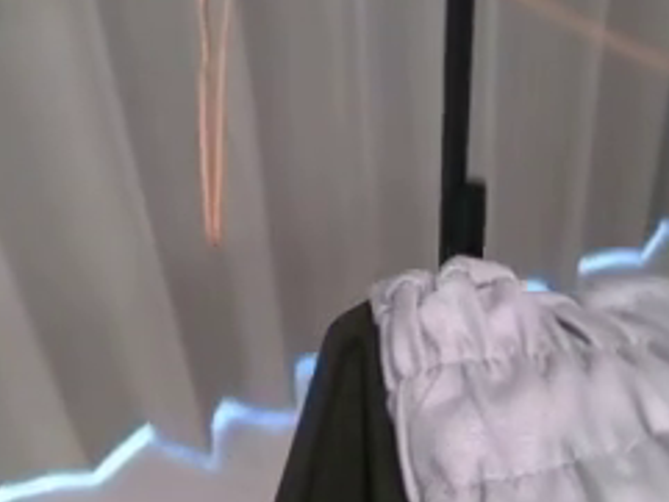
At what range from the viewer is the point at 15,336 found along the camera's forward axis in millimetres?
1318

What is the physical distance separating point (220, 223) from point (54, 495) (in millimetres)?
546

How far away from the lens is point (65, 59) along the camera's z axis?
117.1 centimetres

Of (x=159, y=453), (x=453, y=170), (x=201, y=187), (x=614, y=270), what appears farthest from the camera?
(x=614, y=270)

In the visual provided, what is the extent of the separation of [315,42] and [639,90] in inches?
26.36

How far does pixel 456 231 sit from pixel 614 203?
43.82 inches

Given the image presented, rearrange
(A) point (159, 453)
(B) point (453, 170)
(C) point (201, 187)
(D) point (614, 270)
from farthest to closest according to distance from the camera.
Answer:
(D) point (614, 270) > (A) point (159, 453) > (C) point (201, 187) > (B) point (453, 170)

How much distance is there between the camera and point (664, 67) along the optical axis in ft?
5.511

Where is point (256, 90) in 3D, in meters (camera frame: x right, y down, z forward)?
(-0.108, -0.225, 1.307)

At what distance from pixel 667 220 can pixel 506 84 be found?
0.632 metres

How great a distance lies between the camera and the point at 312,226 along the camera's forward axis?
148.0 cm

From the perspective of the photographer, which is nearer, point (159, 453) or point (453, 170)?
point (453, 170)

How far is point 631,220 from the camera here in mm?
1856

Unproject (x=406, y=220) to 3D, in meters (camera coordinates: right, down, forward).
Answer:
(0.126, -0.049, 1.571)

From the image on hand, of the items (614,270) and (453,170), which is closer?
(453,170)

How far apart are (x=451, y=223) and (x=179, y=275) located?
0.695m

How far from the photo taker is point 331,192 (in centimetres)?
146.8

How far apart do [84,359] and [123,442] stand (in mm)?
200

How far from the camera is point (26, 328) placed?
4.323 ft

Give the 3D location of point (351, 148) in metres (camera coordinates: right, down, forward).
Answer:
(0.028, -0.158, 1.444)

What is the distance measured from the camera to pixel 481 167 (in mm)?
1552

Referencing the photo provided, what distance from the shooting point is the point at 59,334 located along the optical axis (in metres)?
1.352

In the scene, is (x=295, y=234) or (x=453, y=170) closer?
(x=453, y=170)
